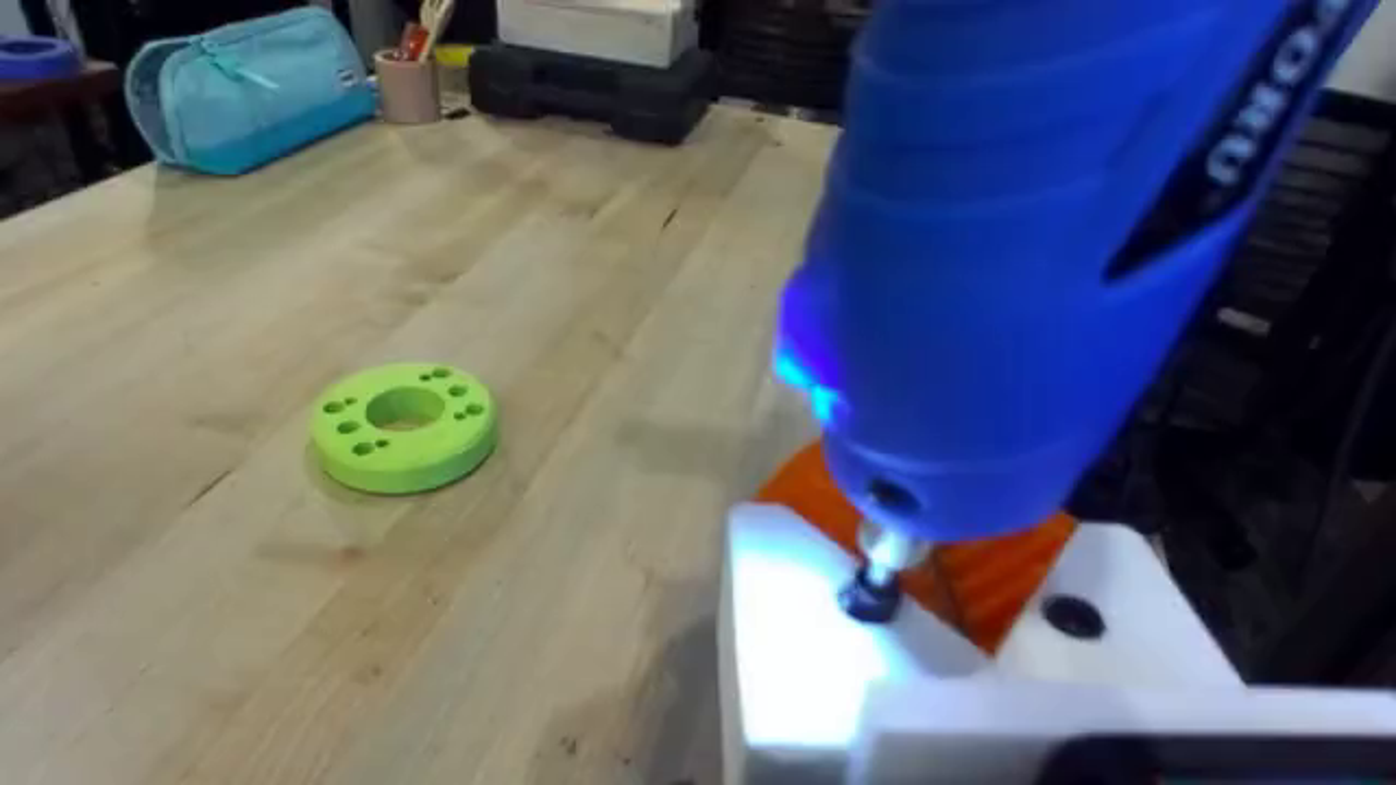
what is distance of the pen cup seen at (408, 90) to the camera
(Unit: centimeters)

78.0

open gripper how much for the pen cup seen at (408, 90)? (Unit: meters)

0.053

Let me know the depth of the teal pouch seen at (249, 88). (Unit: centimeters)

65.6

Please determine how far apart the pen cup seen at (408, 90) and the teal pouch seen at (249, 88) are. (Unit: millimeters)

159

